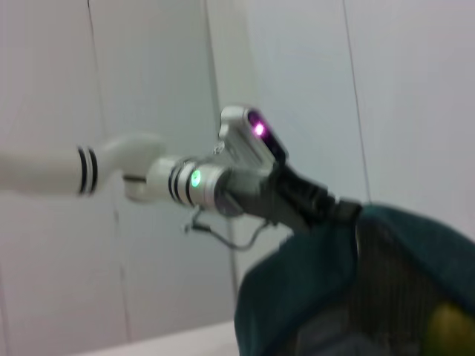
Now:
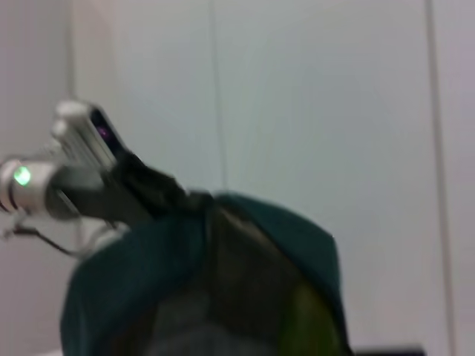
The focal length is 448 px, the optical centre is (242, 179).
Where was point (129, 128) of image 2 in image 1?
[272, 114]
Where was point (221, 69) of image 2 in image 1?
[363, 56]
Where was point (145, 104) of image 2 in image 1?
[287, 92]
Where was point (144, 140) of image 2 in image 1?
[286, 126]
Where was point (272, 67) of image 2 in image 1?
[419, 53]
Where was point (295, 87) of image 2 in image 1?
[445, 75]
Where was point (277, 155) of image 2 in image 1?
[424, 145]
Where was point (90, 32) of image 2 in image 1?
[235, 22]
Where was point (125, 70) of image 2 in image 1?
[267, 59]
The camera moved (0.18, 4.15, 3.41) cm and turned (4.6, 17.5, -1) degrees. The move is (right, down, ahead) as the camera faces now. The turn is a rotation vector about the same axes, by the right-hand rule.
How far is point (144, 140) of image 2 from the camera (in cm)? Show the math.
Same point in image 1: (286, 126)
Lens distortion: small
Without the rotation = (286, 126) rotated by (-4.6, -17.5, 1) degrees = (148, 161)
Shift in y = 161 − 140 = 21 px
Pixels from centre = 161 − 179 = -18 px
Depth = (focal length × move down − pixels from centre × move ahead) / shift = (448 × 4.15 − (-18) × 3.41) / 21 = (1859.2 − (-61.38)) / 21 = 1920.58 / 21 = 91.5 cm
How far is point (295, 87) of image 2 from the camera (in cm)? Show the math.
Same point in image 1: (445, 75)
Lens distortion: small
Without the rotation = (445, 75) rotated by (-4.6, -17.5, 1) degrees = (296, 122)
Shift in y = 122 − 87 = 35 px
Pixels from centre = 122 − 179 = -57 px
Depth = (focal length × move down − pixels from centre × move ahead) / shift = (448 × 4.15 − (-57) × 3.41) / 35 = (1859.2 − (-194.37)) / 35 = 2053.57 / 35 = 58.7 cm
